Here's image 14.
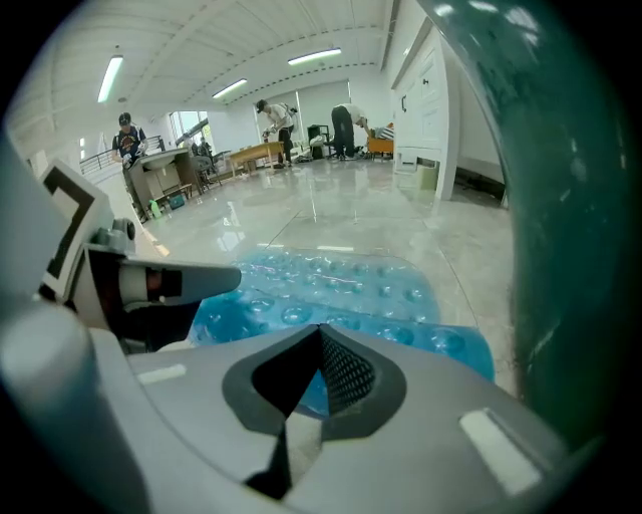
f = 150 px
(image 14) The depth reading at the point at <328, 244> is 31.7 cm.
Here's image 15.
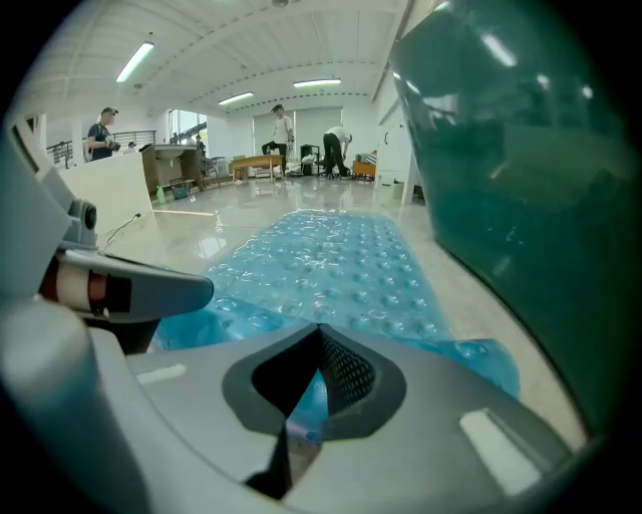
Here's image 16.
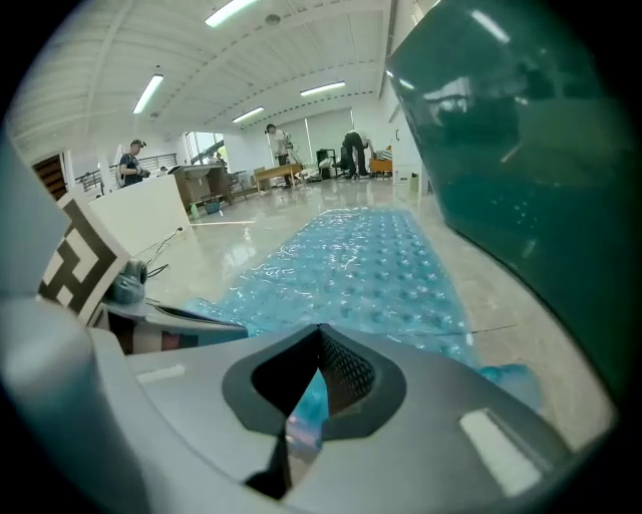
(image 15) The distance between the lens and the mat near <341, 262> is 27.6 cm.
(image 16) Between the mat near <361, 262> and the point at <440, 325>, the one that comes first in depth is the point at <440, 325>.
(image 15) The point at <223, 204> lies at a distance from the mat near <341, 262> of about 89.2 cm.
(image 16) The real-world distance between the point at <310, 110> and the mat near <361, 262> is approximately 620.4 cm.
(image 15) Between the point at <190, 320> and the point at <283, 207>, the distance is 59.9 cm.
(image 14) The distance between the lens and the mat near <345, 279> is 22.9 cm.
